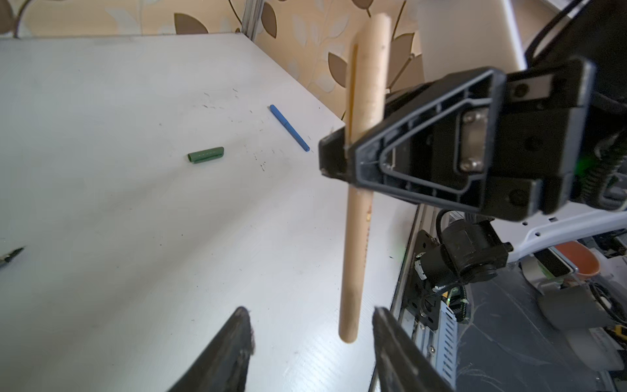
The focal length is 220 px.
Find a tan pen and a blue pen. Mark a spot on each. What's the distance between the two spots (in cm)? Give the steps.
Tan pen: pixel (369, 56), depth ≈ 8.4 cm
Blue pen: pixel (284, 121), depth ≈ 50.2 cm
Difference in the image plane ≈ 13.9 cm
Depth difference = 50.2 − 8.4 = 41.8 cm
Total distance = √(difference in the image plane² + depth difference²) = √(13.9² + 41.8²) = 44.1 cm
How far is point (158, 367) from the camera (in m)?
0.211
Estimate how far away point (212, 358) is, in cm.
6.6
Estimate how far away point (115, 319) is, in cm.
21.6
